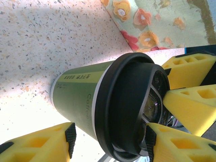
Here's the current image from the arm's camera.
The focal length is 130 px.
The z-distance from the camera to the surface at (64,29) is 174 millimeters.
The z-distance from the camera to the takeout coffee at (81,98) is 106 millimeters.
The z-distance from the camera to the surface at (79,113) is 108 millimeters.
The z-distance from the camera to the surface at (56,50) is 168 millimeters.
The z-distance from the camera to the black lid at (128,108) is 82 millimeters.
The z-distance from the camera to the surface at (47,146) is 61 millimeters.
